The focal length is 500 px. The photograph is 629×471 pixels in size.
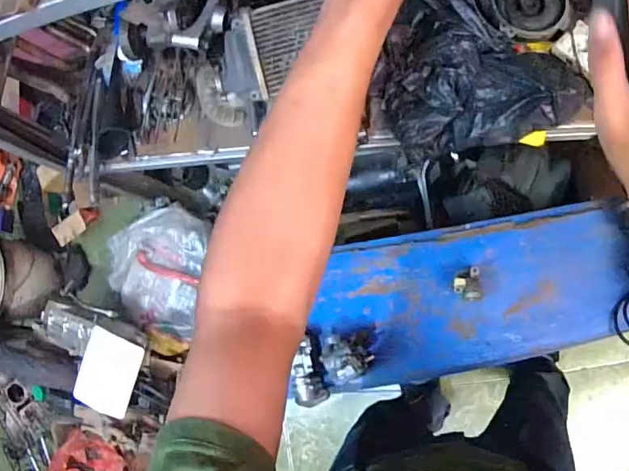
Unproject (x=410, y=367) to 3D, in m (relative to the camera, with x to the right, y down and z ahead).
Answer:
(0.165, 0.241, 0.868)

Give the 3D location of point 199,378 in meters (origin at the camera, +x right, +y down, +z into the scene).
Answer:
(-0.072, 0.085, 0.288)

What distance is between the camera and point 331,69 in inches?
12.36

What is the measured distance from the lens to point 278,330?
12.87 inches

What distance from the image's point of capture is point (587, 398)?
1.18m

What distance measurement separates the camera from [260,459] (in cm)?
26.3

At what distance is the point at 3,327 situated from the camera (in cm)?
140.9

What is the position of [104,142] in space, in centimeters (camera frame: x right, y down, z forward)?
(-49.0, -19.5, 105.4)

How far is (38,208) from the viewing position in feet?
5.37

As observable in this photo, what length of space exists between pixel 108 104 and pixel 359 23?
91.5 cm

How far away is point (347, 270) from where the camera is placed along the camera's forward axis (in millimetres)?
933

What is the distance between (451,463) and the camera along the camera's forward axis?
50.1 cm

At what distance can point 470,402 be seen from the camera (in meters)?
1.26
